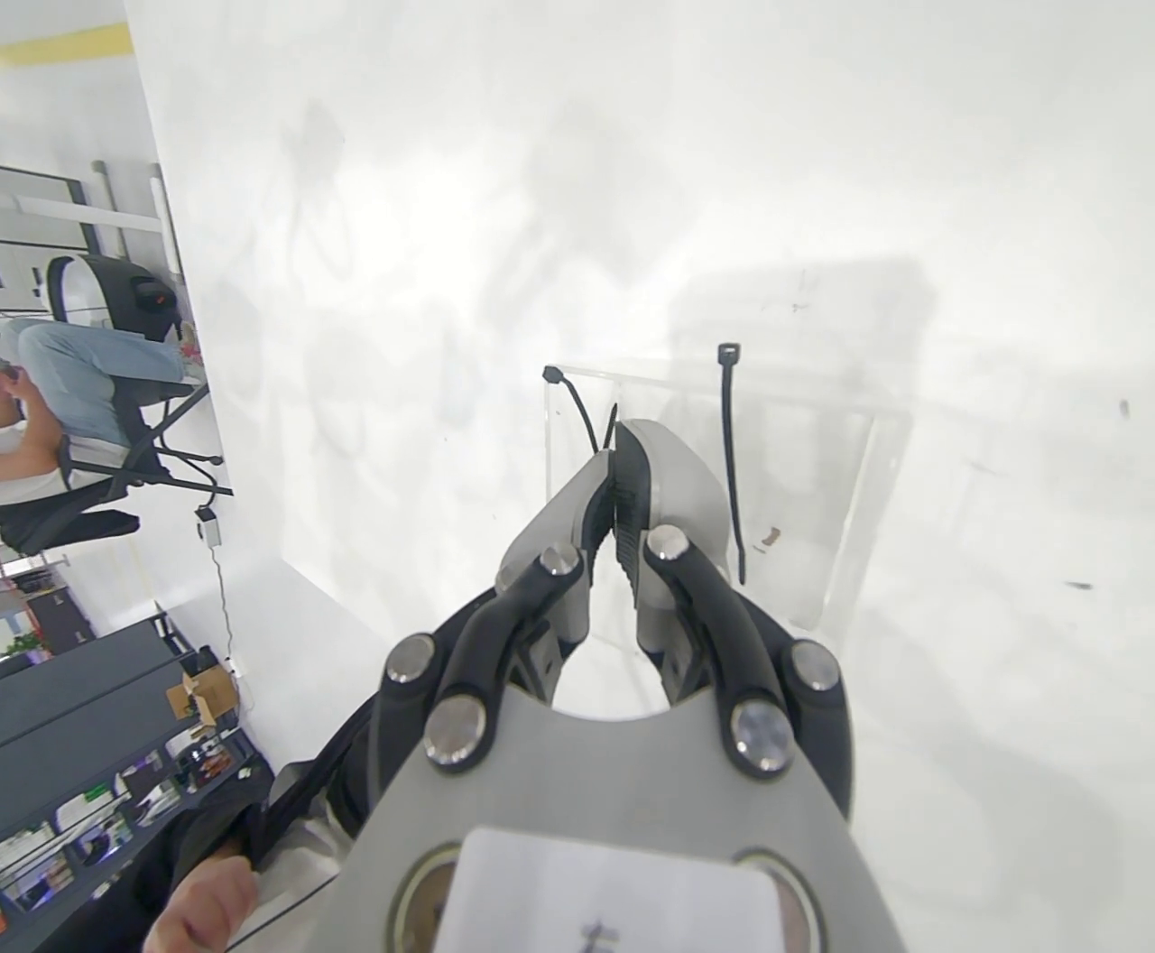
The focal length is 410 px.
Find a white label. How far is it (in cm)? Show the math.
Pixel: (523, 892)
Edges: (451, 890), (775, 890)
Size in pixels = 775 - 451 = 324 px
Real size ~ 3.7 cm
Depth = focal length * real size / size in pixels = 410 * 3.7 / 324 = 4.7 cm
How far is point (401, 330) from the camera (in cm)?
21.1
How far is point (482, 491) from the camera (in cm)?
21.0
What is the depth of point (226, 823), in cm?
57.0
